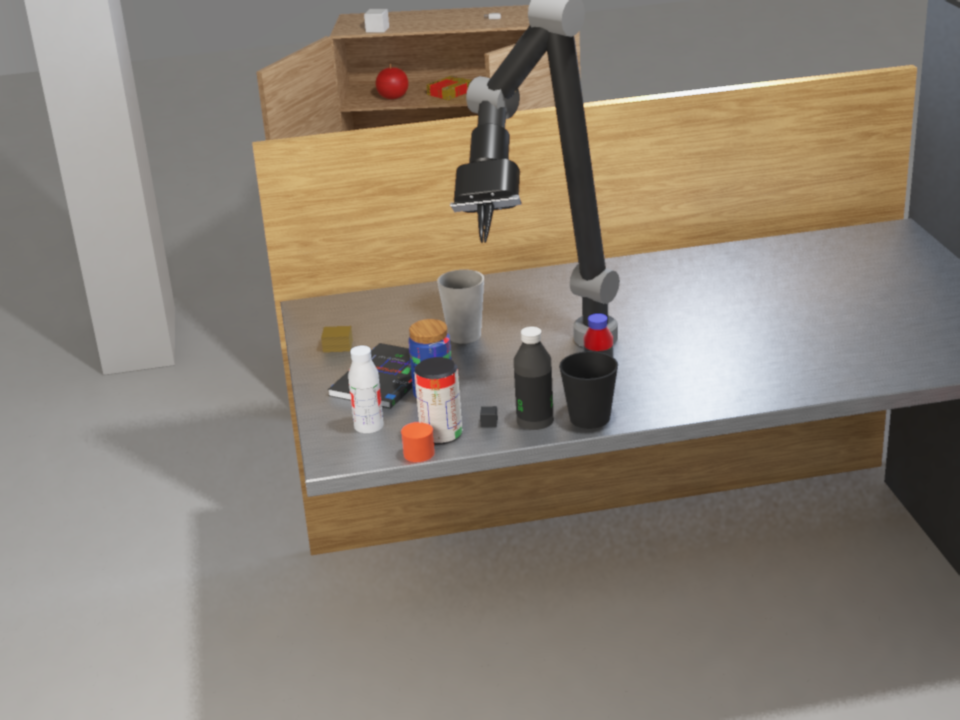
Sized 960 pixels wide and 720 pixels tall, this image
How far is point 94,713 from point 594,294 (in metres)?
1.221

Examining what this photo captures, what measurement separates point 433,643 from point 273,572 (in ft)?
1.408

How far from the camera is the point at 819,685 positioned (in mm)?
2619

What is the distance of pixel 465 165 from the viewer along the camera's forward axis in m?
2.207

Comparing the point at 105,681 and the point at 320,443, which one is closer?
the point at 320,443

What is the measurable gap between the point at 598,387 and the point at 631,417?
10.3 cm

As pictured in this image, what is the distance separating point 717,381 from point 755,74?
12.144 feet

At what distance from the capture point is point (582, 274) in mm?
2412

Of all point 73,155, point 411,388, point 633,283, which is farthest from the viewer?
point 73,155

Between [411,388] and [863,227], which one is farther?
[863,227]

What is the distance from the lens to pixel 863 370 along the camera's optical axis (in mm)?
2342

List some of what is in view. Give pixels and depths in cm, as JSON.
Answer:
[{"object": "bottle", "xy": [533, 382], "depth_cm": 219.8}]

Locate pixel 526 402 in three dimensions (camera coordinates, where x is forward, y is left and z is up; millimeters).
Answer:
(2218, -72, -66)

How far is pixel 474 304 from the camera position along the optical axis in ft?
8.104

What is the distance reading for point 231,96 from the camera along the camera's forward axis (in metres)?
5.921

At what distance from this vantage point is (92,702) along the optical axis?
8.840ft

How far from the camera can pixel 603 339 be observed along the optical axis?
2.305 metres

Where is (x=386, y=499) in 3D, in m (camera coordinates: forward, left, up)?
(3.033, 0.198, -0.296)
